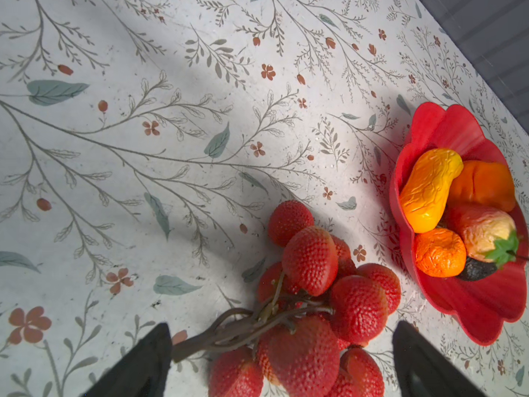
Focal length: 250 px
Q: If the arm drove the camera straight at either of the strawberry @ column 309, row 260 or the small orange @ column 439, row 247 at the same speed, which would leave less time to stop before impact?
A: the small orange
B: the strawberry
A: B
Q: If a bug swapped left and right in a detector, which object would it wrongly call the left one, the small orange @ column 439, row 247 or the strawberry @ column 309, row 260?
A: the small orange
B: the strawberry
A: A
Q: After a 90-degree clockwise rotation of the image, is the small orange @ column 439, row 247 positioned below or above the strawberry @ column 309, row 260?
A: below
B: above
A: A
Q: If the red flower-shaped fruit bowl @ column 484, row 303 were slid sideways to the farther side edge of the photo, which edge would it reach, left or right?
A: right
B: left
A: B
